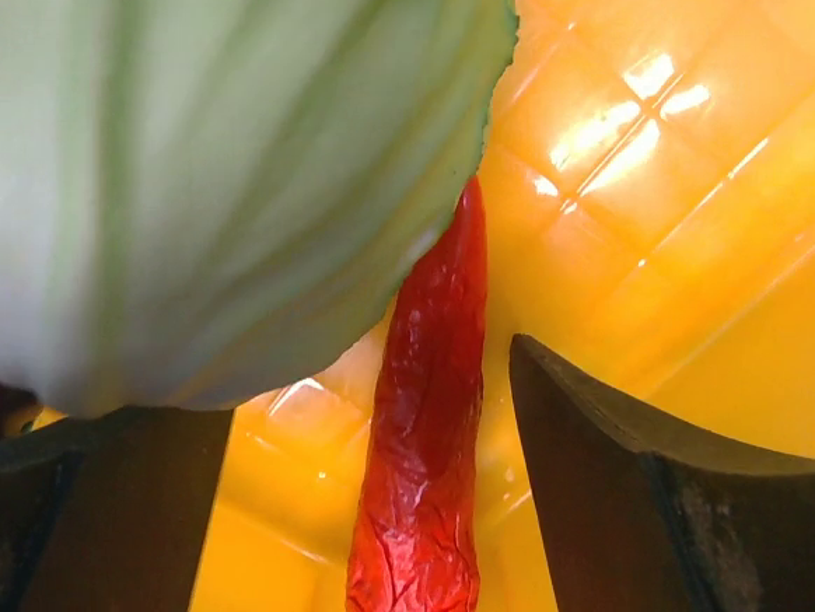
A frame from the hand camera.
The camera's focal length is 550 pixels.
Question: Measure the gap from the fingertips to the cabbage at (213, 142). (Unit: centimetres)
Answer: 9.8

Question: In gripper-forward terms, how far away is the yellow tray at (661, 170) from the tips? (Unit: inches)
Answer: 0.8

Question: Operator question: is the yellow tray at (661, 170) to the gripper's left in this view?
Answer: No.

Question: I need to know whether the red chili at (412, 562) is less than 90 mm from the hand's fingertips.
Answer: Yes.

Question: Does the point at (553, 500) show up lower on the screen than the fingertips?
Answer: Yes.

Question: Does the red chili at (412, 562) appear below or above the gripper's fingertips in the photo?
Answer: Below.

